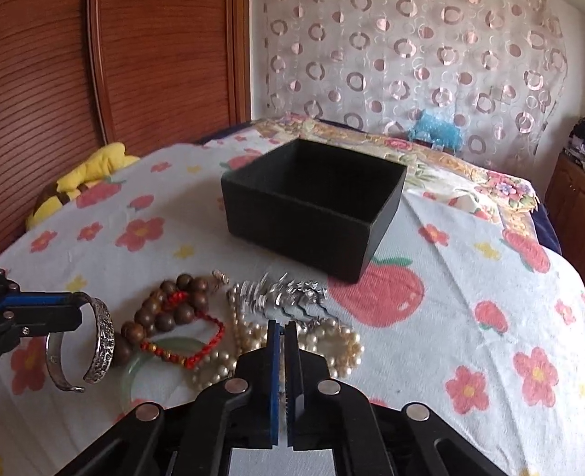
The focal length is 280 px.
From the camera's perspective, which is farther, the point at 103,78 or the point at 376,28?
the point at 376,28

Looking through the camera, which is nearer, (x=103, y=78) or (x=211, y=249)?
(x=211, y=249)

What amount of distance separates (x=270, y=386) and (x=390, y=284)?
16.0 cm

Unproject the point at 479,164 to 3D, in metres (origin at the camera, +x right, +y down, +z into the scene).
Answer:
(1.339, -0.551, 1.662)

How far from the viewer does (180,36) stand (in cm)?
85.1

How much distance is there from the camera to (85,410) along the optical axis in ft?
0.386

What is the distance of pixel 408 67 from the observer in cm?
158.4

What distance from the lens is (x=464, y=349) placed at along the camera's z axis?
0.537 feet

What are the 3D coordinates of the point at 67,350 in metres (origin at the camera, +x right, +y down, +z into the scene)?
(-0.168, 0.080, 0.149)

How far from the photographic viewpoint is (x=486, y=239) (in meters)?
0.267

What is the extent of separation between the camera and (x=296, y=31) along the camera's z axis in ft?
5.713

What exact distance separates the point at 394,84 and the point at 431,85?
27.0 centimetres

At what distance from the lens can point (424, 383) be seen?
146mm

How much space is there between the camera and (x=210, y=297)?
200 millimetres

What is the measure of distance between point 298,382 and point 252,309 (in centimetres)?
12.0

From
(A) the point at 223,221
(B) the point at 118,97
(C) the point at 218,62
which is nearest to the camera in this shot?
(A) the point at 223,221

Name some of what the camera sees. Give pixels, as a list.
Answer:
- silver bangle (101, 341)

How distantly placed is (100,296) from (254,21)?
95.42 inches
